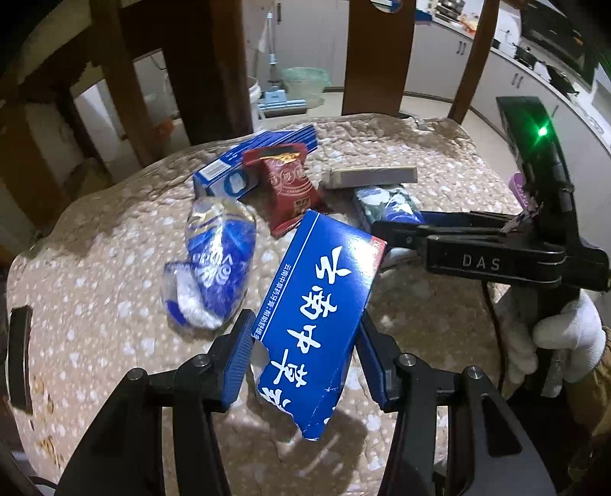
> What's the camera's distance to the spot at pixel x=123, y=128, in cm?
15.3
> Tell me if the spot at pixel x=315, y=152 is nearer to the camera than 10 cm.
No.
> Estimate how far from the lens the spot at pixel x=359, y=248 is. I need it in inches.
4.4
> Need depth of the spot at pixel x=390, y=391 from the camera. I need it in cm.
6.2
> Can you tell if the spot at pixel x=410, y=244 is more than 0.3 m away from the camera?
No.
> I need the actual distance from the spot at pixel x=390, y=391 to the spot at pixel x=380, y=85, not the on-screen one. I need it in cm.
32.1
